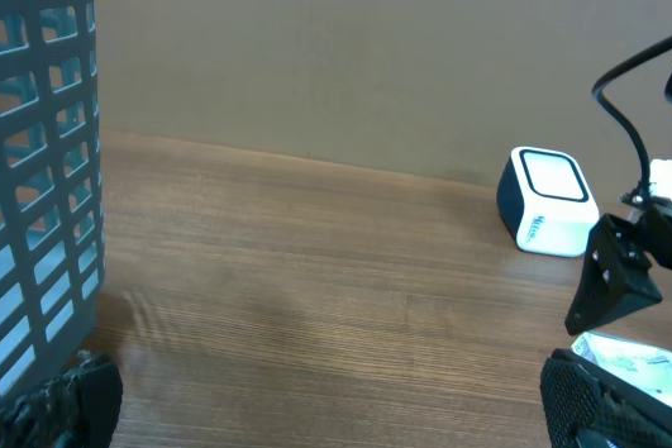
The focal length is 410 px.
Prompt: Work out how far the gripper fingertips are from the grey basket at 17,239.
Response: 17.5 centimeters.

